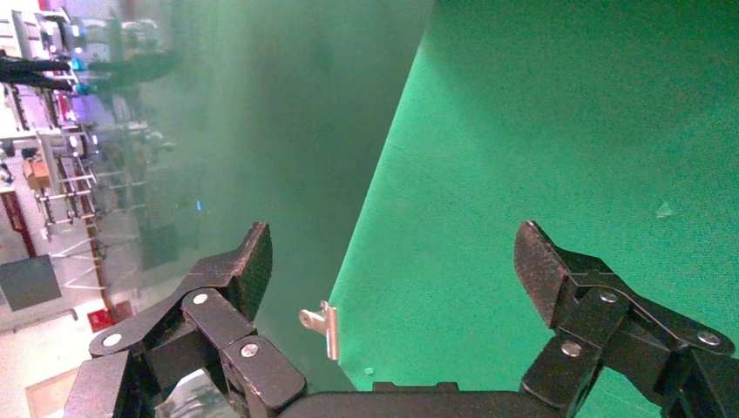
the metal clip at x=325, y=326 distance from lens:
19.1 inches
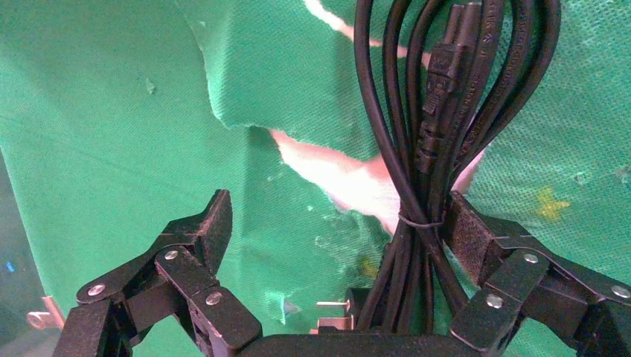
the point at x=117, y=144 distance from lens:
9.2 inches
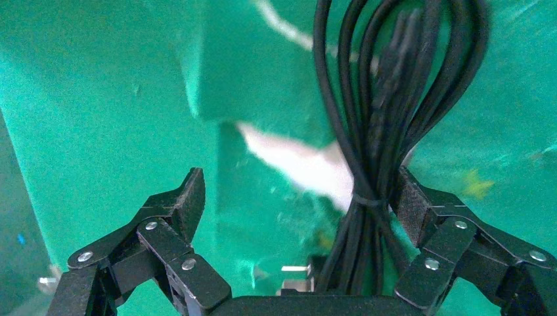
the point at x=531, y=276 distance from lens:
3.3 inches
